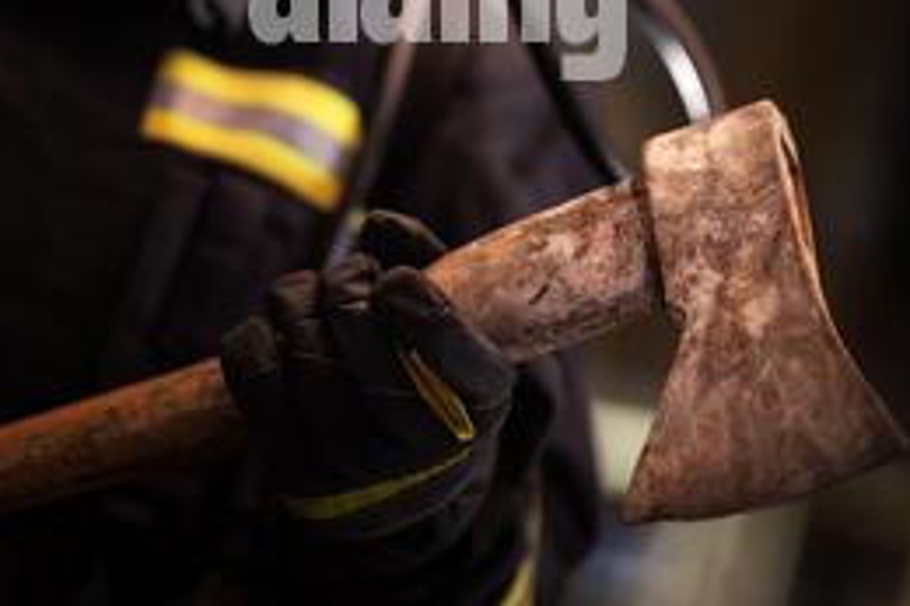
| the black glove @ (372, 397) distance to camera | 91.8 centimetres |
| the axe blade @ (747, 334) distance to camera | 88.9 centimetres |
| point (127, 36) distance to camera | 122.3 centimetres |
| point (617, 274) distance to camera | 90.7 centimetres |
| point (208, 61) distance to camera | 121.4 centimetres |
